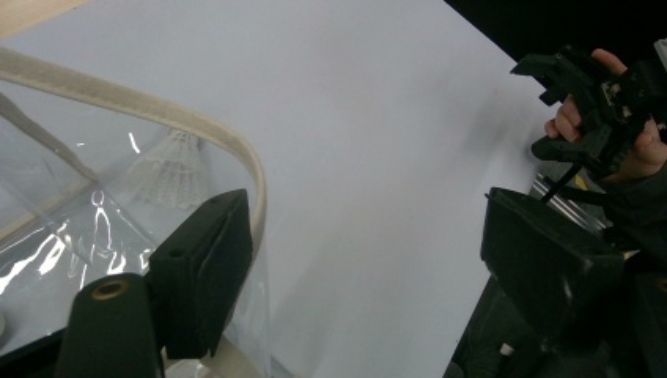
> How much depth separates the spot at pixel (51, 128) from the spot at pixel (456, 186)?
11.3 cm
> Tell me if the spot at pixel (480, 359) is nearer to the camera than 80 cm.
Yep
> In this photo, does the spot at pixel (552, 246) lie less than 5 cm from the point the shot was taken from?
Nope
> From this vantage point, how far off is the spot at pixel (198, 148)?
32.1 cm
